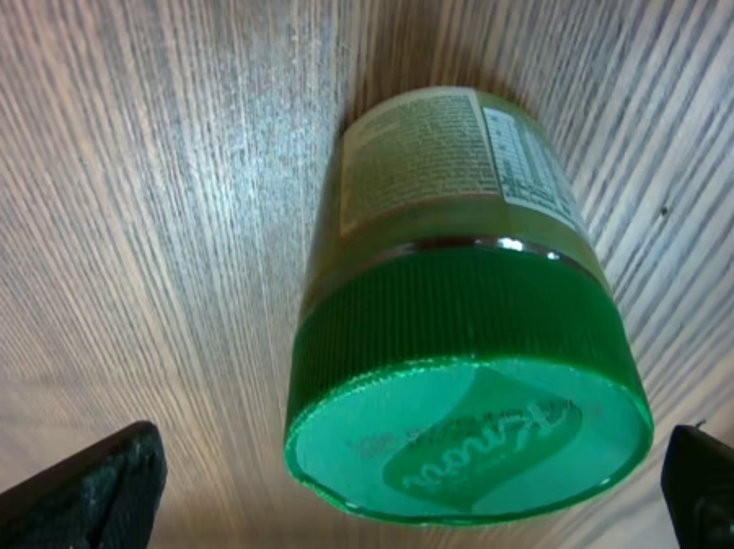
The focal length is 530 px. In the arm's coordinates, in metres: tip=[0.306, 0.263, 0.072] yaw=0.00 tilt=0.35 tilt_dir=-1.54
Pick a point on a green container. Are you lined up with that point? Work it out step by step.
Green container: pixel (468, 417)
Going straight down, the gripper lands at: (413, 448)
Error right in the picture ≈ 0.008 m
Error up in the picture ≈ 0.014 m
Picture right, in the arm's axes = (cos(yaw), sin(yaw)) = (cos(0.00), sin(0.00)) = (1.000, 0.000)
Picture up, in the arm's axes = (-sin(yaw), cos(yaw)) = (0.000, 1.000)
Move = error right × picture right + error up × picture up = 0.008 × (1.000, 0.000) + 0.014 × (0.000, 1.000) = (0.008, 0.014) m
Goal = tip + move = (0.306, 0.263) + (0.008, 0.014) = (0.314, 0.277) m
Length of the move = √(0.008² + 0.014²) = 0.016 m
Lined up (within 0.02 m)? 0.016 < 0.02, so yes
